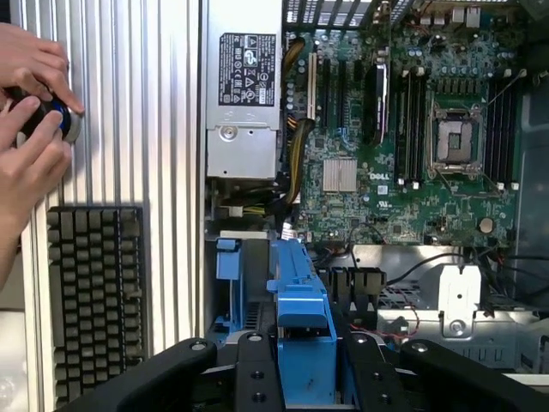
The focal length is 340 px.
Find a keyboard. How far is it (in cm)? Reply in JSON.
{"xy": [96, 245], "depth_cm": 45.4}
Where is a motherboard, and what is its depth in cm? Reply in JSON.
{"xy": [413, 152], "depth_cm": 44.6}
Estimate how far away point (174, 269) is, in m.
0.489
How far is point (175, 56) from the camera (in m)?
0.470
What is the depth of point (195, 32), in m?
0.466
